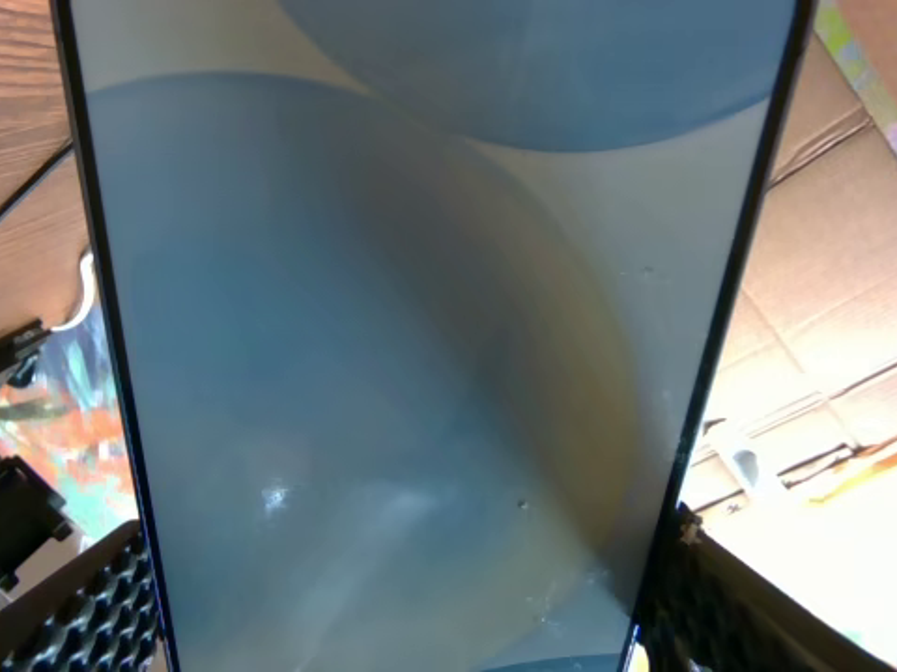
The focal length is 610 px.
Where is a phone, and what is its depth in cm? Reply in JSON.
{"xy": [423, 189], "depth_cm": 6.6}
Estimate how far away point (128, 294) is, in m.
0.070
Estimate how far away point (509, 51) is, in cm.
6.0
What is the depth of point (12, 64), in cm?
24.5
